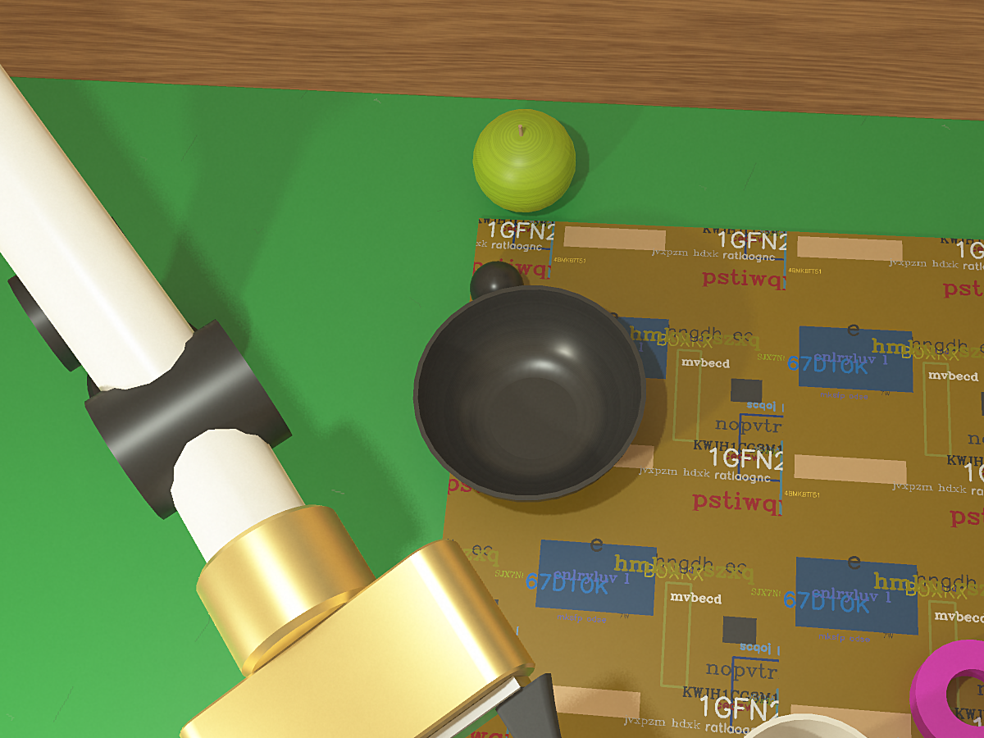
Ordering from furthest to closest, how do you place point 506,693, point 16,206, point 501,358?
point 501,358, point 16,206, point 506,693

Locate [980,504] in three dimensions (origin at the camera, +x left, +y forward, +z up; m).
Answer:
(-0.295, 0.874, -0.082)

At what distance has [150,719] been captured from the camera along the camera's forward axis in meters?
0.866

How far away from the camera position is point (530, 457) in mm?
906

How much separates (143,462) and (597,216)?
1.484 ft

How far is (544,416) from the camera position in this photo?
91.7cm

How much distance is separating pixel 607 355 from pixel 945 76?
103.7 centimetres

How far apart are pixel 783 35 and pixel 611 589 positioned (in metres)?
1.119

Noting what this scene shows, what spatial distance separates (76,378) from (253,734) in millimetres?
442

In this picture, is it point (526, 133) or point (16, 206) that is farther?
point (526, 133)

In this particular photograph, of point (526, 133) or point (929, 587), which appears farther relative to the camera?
point (526, 133)

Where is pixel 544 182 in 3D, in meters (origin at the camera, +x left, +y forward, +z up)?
(-0.034, 0.936, 0.121)

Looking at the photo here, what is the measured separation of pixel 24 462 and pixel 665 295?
432 mm

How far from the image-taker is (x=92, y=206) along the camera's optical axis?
2.086ft

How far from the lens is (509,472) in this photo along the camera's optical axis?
0.900 meters

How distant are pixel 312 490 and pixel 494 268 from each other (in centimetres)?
18.3

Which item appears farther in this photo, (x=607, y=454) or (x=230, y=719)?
(x=607, y=454)

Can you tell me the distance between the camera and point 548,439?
910mm

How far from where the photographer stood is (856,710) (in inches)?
32.73

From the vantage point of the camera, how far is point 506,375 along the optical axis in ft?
3.050

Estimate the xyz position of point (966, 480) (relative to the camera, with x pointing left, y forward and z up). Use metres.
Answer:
(-0.289, 0.881, -0.068)

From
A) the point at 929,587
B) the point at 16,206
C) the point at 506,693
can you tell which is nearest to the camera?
the point at 506,693

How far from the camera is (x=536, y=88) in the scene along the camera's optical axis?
70.97 inches
